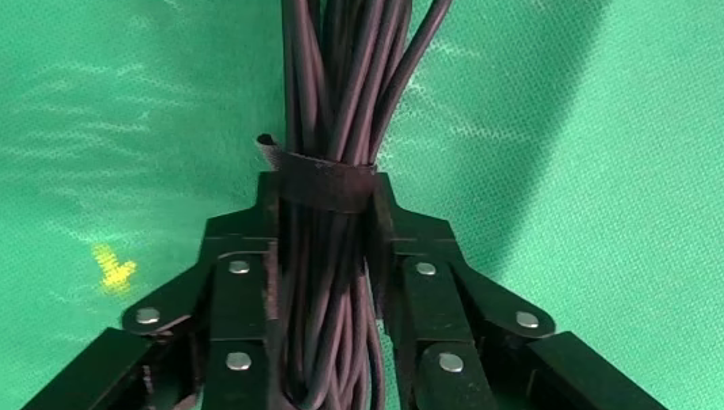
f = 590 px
i need the depth for the strap at (324,188)
A. 0.091 m
B. 0.145 m
C. 0.229 m
D. 0.058 m
Answer: B
I need to know if pixel (18,31) is closer than 0.09 m to the camera.
A. Yes
B. No
Answer: B
How far from the strap at (324,188) is pixel (18,31)?
A. 0.027 m
B. 0.050 m
C. 0.092 m
D. 0.171 m
Answer: C
How far away from the viewer does pixel (84,202) sit?
A. 0.076 m
B. 0.161 m
Answer: B
Please tell me the depth of pixel (110,84) as seen from the camera.
A. 0.153 m
B. 0.325 m
Answer: A
pixel (216,79) or pixel (525,223) nearer to camera
A. pixel (216,79)
B. pixel (525,223)
Answer: A
How far is it from pixel (205,158) over to pixel (19,228)?
A. 0.058 m
B. 0.031 m
Answer: A
How far away does pixel (19,228) sit from the point where this was shot?
A. 0.540 m
B. 0.294 m
C. 0.160 m
Answer: C
